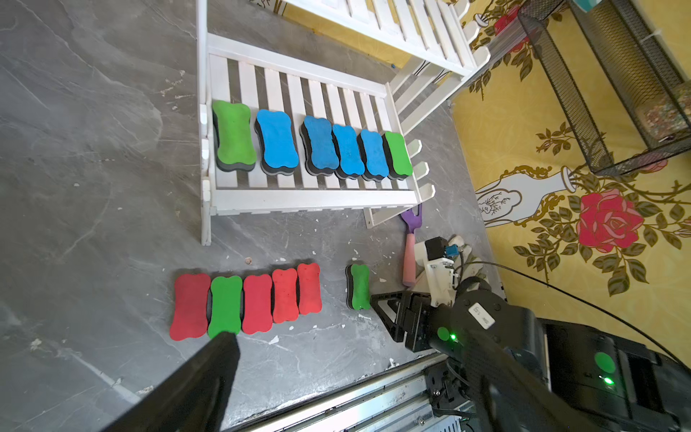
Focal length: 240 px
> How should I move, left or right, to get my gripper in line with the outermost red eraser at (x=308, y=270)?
left
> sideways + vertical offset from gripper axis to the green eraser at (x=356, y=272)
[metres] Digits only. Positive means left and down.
-0.017, 0.195
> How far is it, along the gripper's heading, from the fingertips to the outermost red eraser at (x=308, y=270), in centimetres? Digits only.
23.7
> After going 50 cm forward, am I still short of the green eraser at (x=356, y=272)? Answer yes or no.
no
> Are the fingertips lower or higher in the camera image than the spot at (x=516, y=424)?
higher
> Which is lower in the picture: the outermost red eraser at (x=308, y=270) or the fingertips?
the fingertips
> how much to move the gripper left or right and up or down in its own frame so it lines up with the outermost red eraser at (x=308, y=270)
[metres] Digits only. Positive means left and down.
0.061, 0.165
